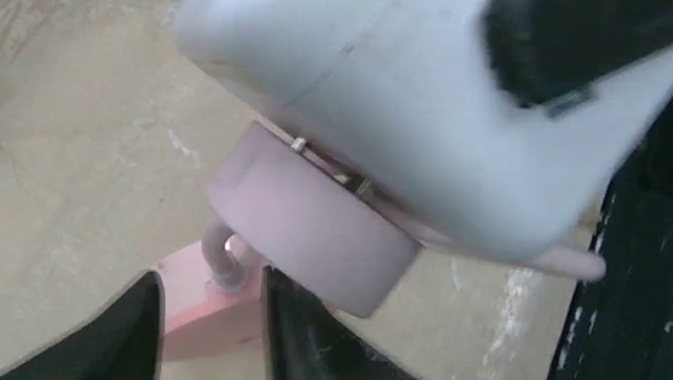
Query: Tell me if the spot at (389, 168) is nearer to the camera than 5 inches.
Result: Yes
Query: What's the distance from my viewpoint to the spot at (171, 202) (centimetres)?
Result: Looks like 34 centimetres.
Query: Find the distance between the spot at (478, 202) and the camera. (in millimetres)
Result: About 84 millimetres.
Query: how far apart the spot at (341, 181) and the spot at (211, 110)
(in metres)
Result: Straight line: 0.28 metres.
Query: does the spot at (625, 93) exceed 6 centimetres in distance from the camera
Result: Yes
